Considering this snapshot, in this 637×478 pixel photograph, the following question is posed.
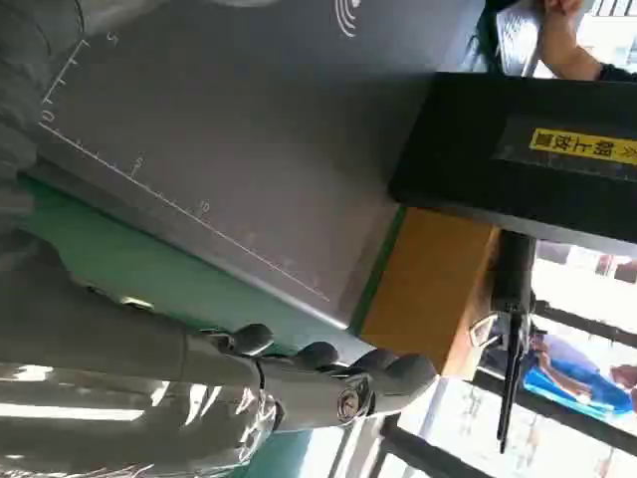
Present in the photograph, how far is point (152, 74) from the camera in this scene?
0.205 metres

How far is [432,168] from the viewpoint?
421mm

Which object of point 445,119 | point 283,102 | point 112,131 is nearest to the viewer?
point 112,131

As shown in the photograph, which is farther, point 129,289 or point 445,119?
point 445,119

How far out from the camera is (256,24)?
246 millimetres

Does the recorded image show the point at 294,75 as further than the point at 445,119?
No

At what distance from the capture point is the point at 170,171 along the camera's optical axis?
228 millimetres

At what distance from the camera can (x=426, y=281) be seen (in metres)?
0.528

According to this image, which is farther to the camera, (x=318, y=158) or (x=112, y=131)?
(x=318, y=158)

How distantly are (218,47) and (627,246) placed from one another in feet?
1.078

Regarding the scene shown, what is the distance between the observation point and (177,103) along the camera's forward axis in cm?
22.0

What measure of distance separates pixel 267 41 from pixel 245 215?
0.107 m

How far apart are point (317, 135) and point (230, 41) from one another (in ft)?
0.331

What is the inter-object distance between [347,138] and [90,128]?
20.8 centimetres

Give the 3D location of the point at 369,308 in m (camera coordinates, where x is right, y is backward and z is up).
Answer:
(0.066, -0.557, -0.089)

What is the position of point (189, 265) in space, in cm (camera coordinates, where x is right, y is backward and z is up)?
(-8.1, -27.1, -1.7)

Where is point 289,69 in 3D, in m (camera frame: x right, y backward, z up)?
(-0.019, -0.277, 0.109)

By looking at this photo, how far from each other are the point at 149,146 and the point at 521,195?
30.5 cm

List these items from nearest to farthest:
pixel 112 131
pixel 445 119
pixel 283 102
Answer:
pixel 112 131
pixel 283 102
pixel 445 119

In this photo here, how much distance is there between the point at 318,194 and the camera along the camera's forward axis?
34.1 cm

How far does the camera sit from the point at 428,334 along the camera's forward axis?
20.11 inches

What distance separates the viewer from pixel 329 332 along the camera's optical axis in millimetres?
476

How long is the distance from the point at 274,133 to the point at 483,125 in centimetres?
23.0
